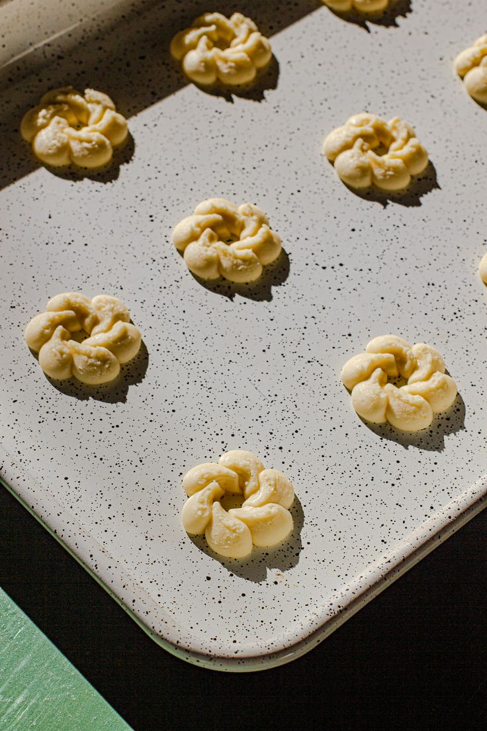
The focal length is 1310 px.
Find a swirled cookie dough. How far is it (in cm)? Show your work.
Position in the image: (404, 398)
Edge pixels: (343, 370), (454, 396)
Span in pixels = √((454 - 343)² + (396 - 370)²) = 114 px
True span ≈ 4.1 cm
Depth = focal length · true span / span in pixels = 1310 · 4.1 / 114 = 47.1 cm
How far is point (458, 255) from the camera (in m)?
0.510
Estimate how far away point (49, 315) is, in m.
0.470
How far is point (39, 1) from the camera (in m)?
0.530
